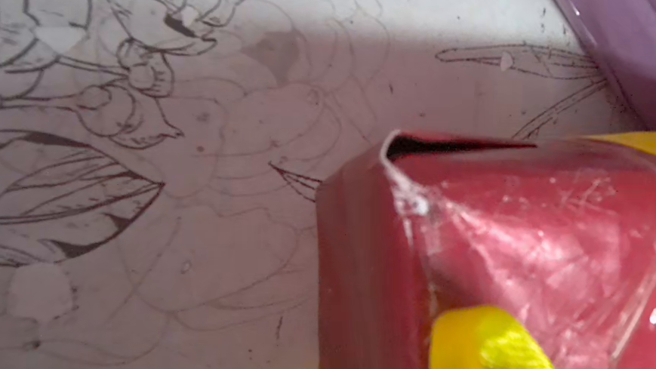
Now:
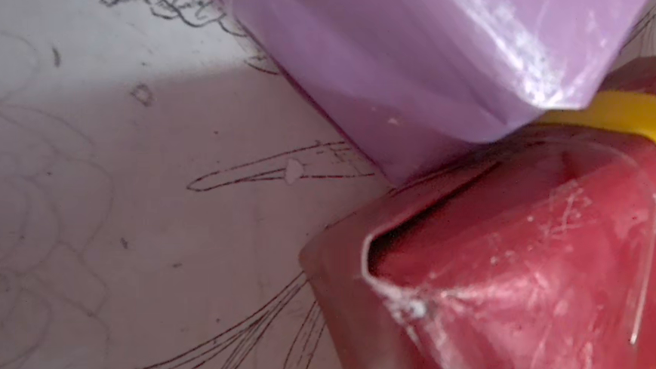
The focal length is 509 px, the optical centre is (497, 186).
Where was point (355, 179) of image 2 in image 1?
[548, 80]
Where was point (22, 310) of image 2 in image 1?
[323, 121]
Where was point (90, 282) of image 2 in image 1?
[367, 112]
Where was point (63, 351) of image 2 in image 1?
[345, 160]
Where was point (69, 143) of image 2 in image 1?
[366, 2]
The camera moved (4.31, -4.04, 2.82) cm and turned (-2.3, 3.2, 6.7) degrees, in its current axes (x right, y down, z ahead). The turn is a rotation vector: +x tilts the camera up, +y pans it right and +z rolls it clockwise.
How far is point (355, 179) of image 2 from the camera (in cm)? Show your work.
In image 1: (548, 80)
Lens distortion: small
Without the rotation = (548, 80) rotated by (2.3, -3.2, -6.7) degrees = (506, 55)
Parallax in x = 506 - 355 = 151 px
Pixels from centre = 506 - 497 = 9 px
Depth = (focal length · move right - pixels from centre · move ahead) / parallax = (509 · 4.31 - 9 · 2.82) / 151 = (2193.79 - 25.38) / 151 = 2168.41 / 151 = 14.4 cm
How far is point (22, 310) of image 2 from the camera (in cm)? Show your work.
In image 1: (323, 121)
Lens distortion: small, but non-square pixels can throw off triangulation
Depth by eye ≈ 10.7 cm
